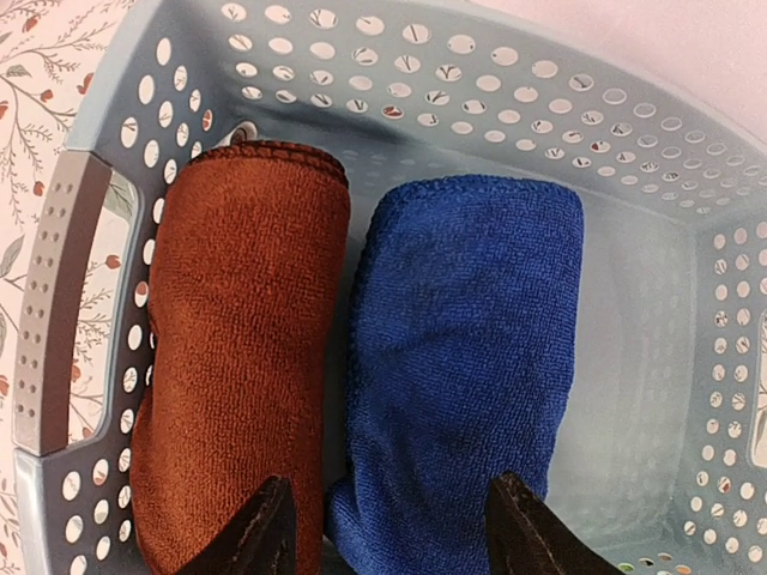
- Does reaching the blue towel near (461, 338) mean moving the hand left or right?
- Right.
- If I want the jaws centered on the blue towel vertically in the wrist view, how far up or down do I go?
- Up by 2.8 centimetres.
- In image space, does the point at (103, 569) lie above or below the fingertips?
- Below.
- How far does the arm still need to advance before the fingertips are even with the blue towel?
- 2.9 centimetres.
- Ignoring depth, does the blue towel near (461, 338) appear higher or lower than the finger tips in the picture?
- Higher.
